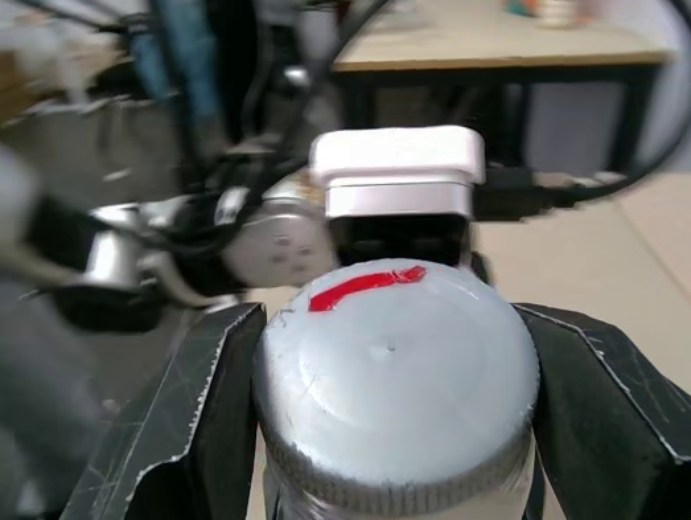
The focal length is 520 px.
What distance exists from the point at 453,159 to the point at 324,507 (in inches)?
3.69

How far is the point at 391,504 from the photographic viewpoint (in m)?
0.07

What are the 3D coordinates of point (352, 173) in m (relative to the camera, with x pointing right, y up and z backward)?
(0.002, 0.023, -0.139)

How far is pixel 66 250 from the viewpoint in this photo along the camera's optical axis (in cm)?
28.5

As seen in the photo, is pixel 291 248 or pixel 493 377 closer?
pixel 493 377

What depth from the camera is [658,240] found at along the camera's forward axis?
0.49 metres

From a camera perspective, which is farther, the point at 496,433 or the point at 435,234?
the point at 435,234

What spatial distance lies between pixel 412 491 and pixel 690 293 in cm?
45.7

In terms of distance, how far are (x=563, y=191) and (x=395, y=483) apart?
12.1 centimetres

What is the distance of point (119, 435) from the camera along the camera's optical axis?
0.06m

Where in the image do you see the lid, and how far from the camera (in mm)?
[393,365], 82 mm

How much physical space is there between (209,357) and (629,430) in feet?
0.18

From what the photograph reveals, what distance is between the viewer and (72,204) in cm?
29.4

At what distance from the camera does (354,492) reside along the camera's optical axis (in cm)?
7.2

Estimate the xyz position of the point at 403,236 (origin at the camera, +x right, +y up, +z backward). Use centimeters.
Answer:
(1.6, 0.7, -14.4)

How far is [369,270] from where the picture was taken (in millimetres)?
100

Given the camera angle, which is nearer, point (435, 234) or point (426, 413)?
point (426, 413)

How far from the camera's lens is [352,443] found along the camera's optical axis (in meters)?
0.07
